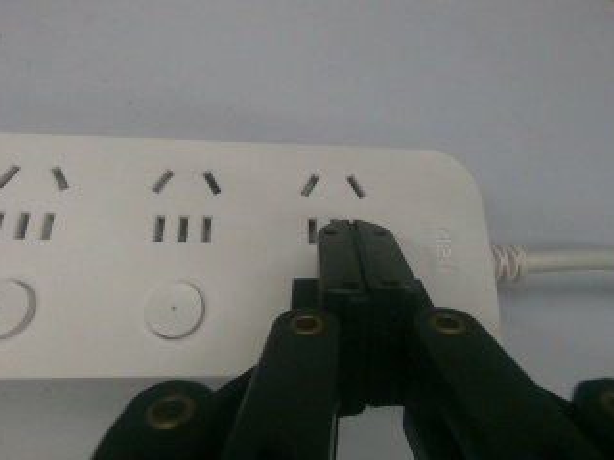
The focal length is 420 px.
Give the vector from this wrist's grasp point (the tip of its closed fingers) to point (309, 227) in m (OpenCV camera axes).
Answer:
(-0.007, -0.007, 0.007)

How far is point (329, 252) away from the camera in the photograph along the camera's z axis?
0.09 meters

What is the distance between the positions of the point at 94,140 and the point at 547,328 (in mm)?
161

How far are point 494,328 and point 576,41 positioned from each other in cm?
16.6

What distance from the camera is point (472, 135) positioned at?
0.17 m

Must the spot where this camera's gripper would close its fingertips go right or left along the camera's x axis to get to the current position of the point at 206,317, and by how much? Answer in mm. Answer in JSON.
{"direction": "left", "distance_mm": 34}

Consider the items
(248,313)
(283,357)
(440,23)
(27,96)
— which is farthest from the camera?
(440,23)

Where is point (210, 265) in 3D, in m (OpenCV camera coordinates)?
(-0.026, 0.009, 0.111)

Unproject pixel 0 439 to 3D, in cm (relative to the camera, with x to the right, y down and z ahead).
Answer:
(-8.8, 6.0, 11.8)

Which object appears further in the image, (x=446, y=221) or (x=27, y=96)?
(x=27, y=96)

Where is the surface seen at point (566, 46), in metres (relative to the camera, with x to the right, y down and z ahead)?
(0.124, -0.087, 0.198)

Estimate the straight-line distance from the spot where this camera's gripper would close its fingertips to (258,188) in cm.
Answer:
3.0

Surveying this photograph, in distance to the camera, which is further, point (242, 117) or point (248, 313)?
point (242, 117)

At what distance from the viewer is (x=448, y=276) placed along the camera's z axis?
0.383ft

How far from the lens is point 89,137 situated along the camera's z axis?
0.396 ft

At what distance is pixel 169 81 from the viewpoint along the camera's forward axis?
0.548 ft

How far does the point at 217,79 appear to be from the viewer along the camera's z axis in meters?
0.17

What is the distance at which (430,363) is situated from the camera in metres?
0.06

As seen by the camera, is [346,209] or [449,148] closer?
[346,209]

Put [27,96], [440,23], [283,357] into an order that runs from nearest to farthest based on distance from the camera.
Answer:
[283,357] → [27,96] → [440,23]

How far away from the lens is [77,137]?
120 mm

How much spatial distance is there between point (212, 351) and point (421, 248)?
63 millimetres

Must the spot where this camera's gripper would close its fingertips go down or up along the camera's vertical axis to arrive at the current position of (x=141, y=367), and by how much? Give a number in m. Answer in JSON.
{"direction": "down", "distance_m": 0.027}

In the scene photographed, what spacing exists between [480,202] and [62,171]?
0.12 m

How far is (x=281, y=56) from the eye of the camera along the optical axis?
0.18m

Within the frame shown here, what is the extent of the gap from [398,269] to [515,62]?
161 mm

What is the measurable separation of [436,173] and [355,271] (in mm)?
64
